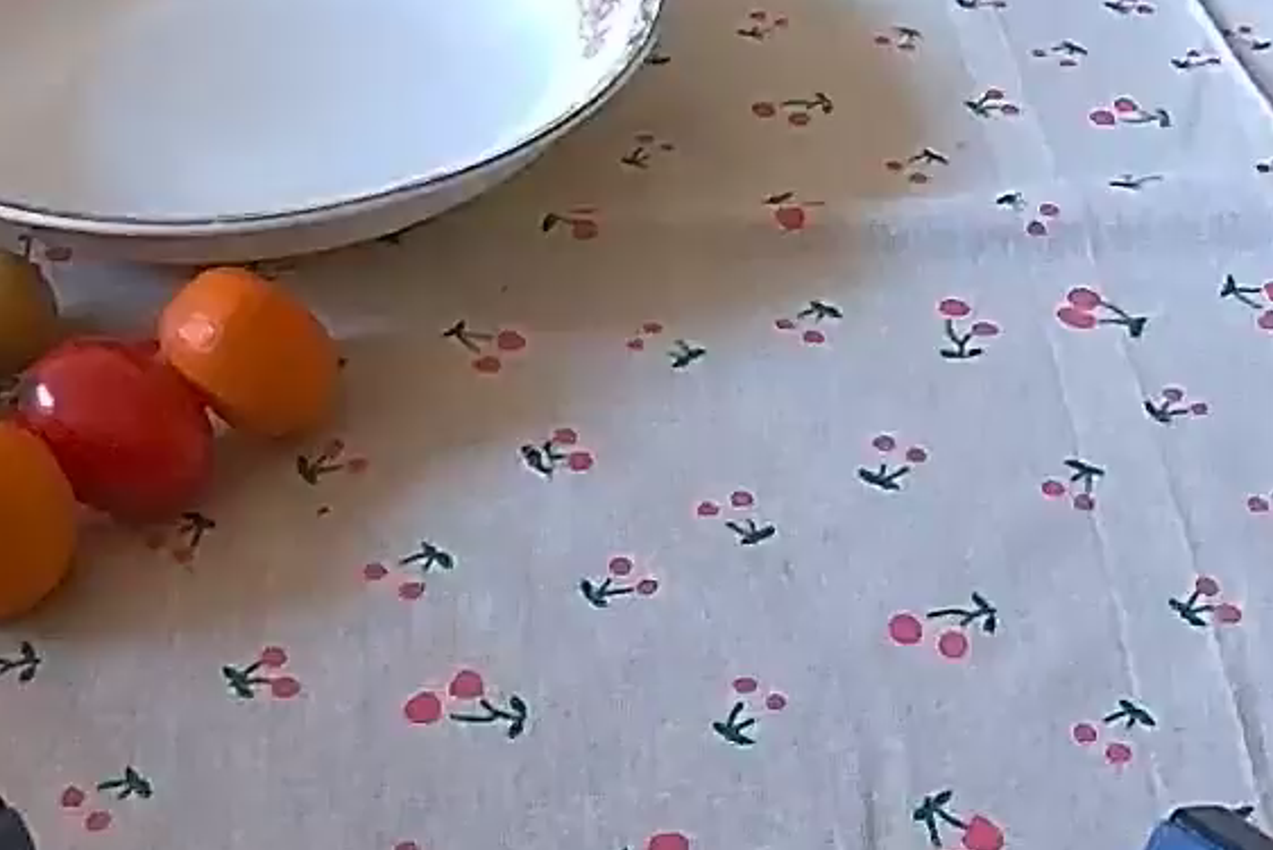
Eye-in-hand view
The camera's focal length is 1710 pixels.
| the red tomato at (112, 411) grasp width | 2.5 cm |
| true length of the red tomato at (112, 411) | 3.6 cm |
